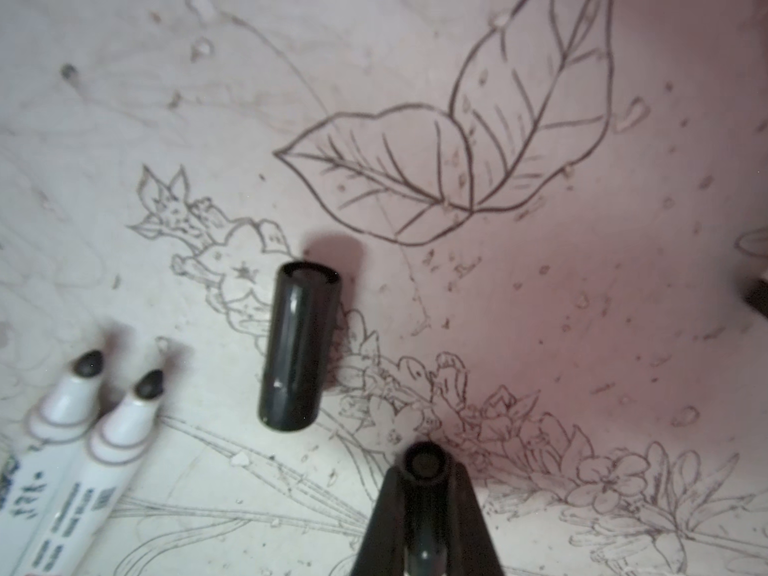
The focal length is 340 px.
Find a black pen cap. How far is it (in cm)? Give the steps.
Location: (286, 399)
Opposite edges: (285, 431), (312, 263)
Size in the image = sqrt((312 - 285)^2 + (431 - 263)^2) = 170 px
True size: about 3.6 cm
Depth = focal length * true size / size in the image = 340 * 3.6 / 170 = 7.2 cm
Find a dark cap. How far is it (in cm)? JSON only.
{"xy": [766, 299], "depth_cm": 6.7}
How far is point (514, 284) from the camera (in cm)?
7.6
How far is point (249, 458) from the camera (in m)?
0.096
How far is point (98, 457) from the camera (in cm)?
8.1
